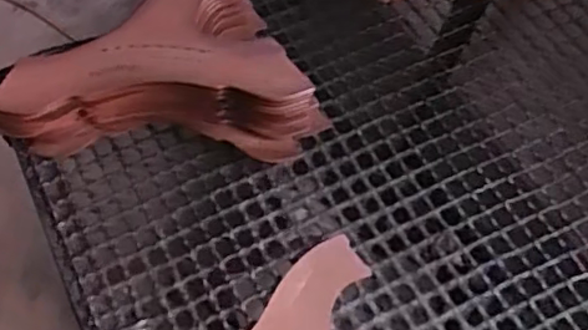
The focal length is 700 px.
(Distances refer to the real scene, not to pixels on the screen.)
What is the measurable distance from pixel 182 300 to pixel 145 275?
34 millimetres

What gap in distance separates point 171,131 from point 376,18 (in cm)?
22.5

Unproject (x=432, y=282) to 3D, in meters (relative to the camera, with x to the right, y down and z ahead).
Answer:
(0.098, 0.084, 0.568)

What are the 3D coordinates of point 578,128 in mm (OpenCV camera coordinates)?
(230, -34, 641)

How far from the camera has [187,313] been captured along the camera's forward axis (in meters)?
0.54

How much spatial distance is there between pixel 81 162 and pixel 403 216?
0.865ft

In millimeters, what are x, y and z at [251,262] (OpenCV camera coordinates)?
(-36, 74, 558)

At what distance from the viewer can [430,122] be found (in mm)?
628

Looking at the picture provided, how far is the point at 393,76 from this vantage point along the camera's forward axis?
2.123 feet

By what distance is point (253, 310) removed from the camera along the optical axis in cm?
54.2

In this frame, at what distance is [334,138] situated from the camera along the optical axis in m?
0.61

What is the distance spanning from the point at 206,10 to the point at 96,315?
0.26 m

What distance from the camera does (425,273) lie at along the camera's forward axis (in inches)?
22.46

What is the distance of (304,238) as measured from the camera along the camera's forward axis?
1.873 feet

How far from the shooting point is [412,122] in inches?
24.68

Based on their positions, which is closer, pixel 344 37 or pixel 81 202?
pixel 81 202

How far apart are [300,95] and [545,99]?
241mm

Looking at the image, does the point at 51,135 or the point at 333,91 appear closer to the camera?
the point at 51,135

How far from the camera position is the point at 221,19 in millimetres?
597

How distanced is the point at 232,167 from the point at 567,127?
283 millimetres
